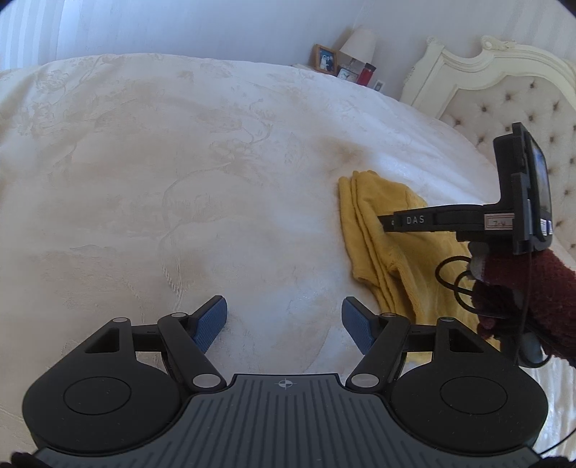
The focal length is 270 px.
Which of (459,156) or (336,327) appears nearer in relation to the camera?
(336,327)

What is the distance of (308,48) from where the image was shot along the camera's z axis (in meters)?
1.314

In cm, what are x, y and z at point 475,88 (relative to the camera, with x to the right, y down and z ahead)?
(100.8, -80.7, 97.5)

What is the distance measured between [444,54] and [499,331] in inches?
61.99

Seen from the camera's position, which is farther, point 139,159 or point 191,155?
point 191,155

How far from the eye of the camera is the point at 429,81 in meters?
1.156

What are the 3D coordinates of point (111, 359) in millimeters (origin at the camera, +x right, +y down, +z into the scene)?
(-50, 35, 61)

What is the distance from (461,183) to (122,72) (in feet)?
2.444

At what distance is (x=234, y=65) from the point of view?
0.460 meters

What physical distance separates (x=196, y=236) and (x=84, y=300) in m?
0.095

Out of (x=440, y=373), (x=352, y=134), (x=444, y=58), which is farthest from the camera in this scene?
(x=444, y=58)

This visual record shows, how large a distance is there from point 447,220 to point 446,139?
91.9cm

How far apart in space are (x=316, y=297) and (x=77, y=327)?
6.62 inches

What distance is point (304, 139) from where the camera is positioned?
1.183 feet

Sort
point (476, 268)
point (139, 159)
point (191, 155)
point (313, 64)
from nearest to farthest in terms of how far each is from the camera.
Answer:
point (476, 268) → point (139, 159) → point (191, 155) → point (313, 64)

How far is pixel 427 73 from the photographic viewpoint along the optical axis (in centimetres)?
113.8

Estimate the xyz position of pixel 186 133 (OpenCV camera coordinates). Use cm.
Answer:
(-11.1, -12.2, 27.3)

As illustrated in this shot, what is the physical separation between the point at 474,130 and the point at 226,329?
4.944ft

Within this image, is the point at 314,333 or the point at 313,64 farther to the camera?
the point at 313,64

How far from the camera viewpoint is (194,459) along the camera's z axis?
35 mm

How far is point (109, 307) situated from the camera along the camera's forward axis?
13.4 centimetres

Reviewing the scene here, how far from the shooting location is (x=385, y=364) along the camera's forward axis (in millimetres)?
67

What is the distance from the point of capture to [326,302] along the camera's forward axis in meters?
0.200
